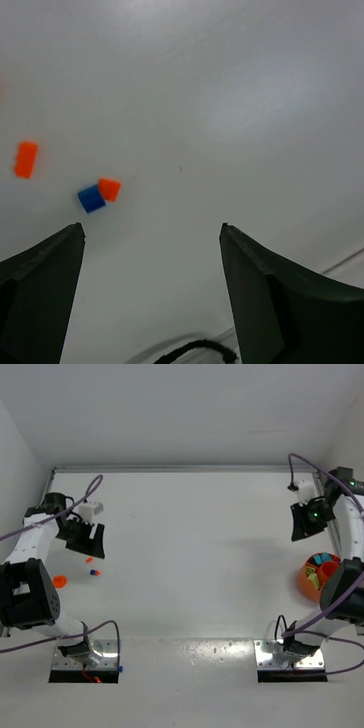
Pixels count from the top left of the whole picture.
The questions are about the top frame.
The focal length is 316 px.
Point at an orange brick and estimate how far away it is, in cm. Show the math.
Position in the image: (109, 189)
Opposite edges: (106, 200), (110, 179)
Apparent size = √((110 − 106)² + (200 − 179)²) = 21 px
True size ≈ 1.7 cm
Depth = focal length × true size ÷ apparent size = 316 × 1.7 ÷ 21 = 25.6 cm
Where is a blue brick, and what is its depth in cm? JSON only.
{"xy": [91, 199], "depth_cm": 23.6}
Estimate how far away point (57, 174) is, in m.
0.228
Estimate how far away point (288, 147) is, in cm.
27.1
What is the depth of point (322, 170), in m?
0.291
